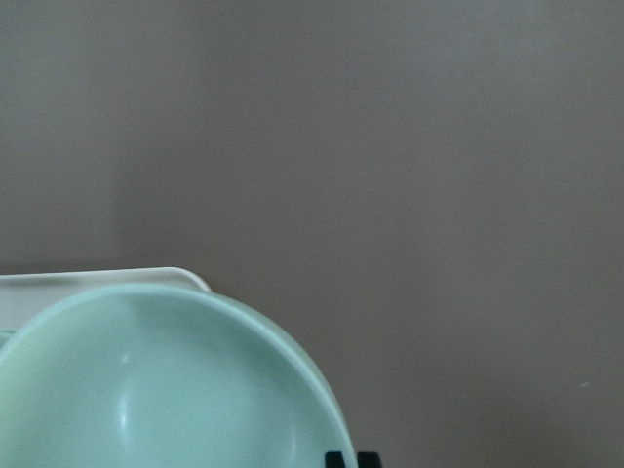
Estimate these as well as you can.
Distance, the point at x=597, y=247 to the point at x=223, y=316? Use m.
Answer: 0.225
Please tell me the depth of the point at x=162, y=112 as seen from the camera. Use m.
Answer: 0.335
What's the length of the vector from the point at x=257, y=264 to the point at x=162, y=112? Use m.
Answer: 0.135
distance from camera to the point at x=223, y=316? Use m.
Answer: 0.206
